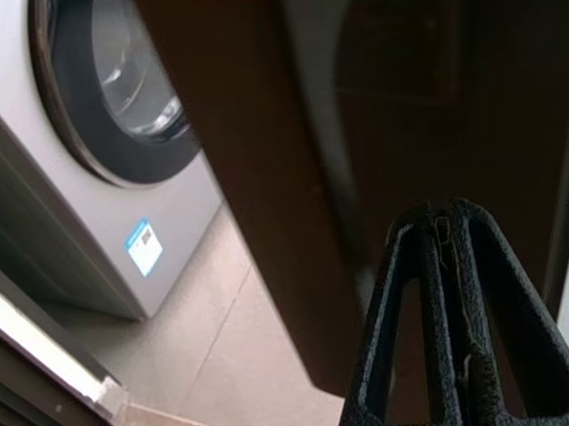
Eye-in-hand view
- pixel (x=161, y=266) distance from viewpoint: 1263mm
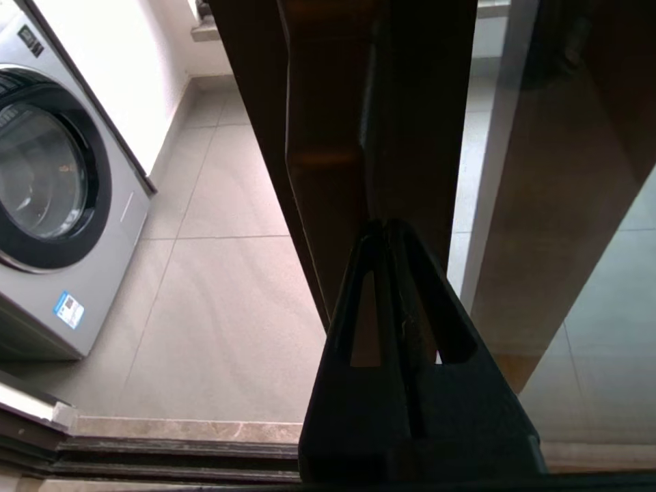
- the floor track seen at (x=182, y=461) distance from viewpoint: 1065mm
